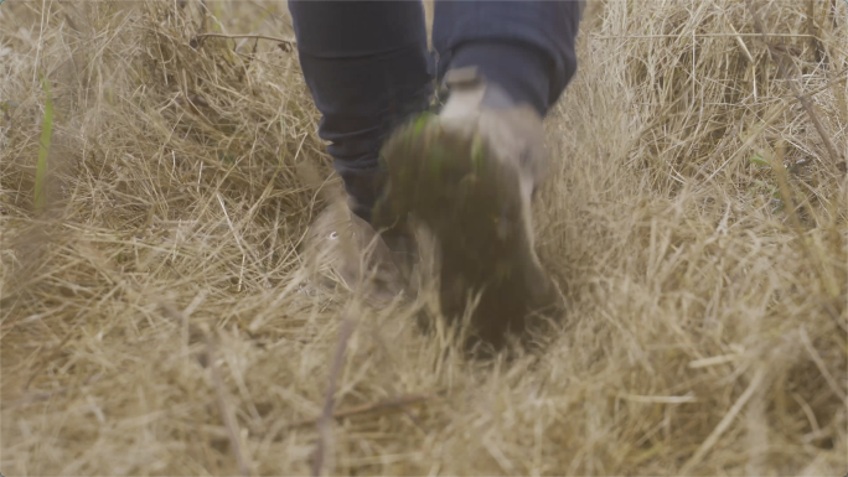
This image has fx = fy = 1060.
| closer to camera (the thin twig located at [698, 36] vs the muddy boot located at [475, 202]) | muddy boot |
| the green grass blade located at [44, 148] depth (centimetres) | 108.7 |
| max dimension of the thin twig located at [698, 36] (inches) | 10.9 |
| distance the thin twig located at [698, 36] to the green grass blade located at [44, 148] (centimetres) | 81.7 |
